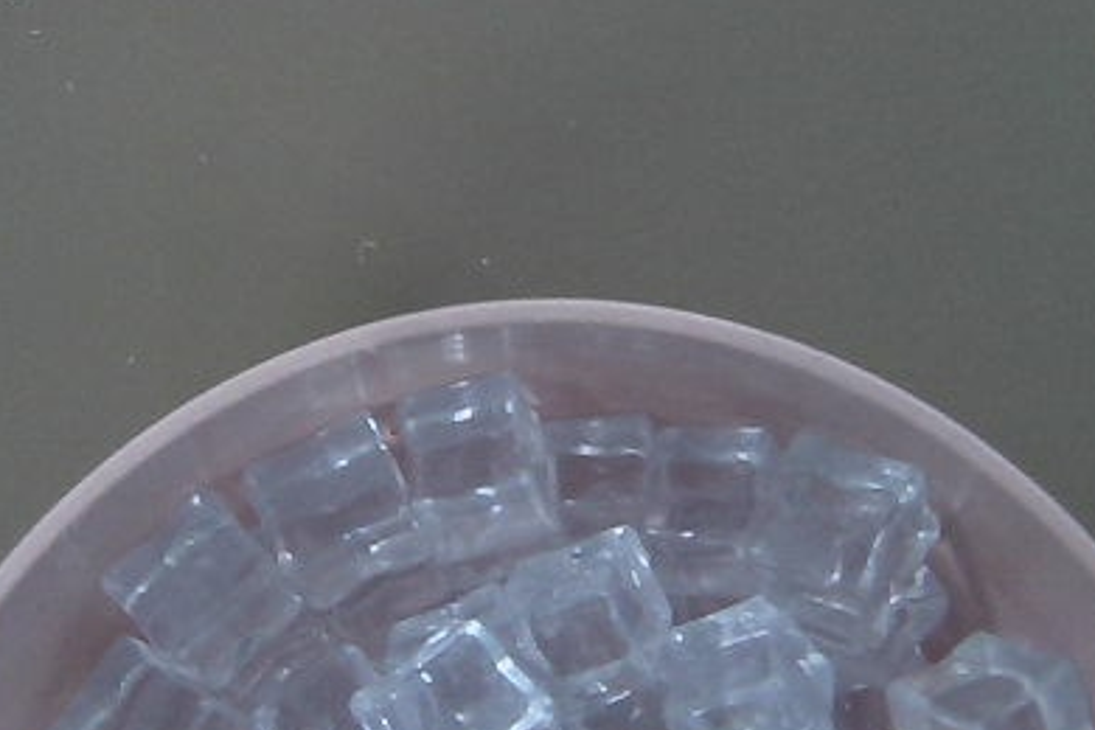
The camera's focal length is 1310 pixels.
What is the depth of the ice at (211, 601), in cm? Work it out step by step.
Real span ≈ 2.6 cm
Edge pixels: (157, 539), (257, 653)
Apparent span = √((257 - 157)² + (653 - 539)²) = 152 px
Distance = focal length × real span / apparent span = 1310 × 2.6 / 152 = 22.4 cm
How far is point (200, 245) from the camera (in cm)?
28.2
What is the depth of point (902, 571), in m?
0.206
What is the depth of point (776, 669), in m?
0.210
